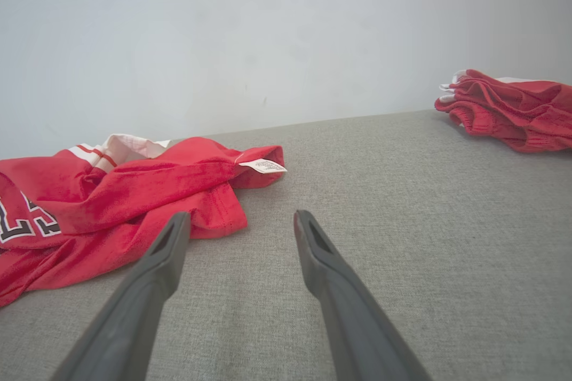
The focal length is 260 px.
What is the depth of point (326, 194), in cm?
23.5
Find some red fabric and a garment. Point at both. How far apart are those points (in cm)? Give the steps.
Red fabric: at (534, 113), depth ≈ 21.9 cm
Garment: at (29, 227), depth ≈ 21.2 cm
Gap in the image plane ≈ 45.2 cm
Depth gap = 21.9 - 21.2 = 0.7 cm
Total distance = √(gap in the image plane² + depth gap²) = √(45.2² + 0.7²) = 45.2 cm
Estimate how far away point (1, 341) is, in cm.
18.5
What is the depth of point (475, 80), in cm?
27.7
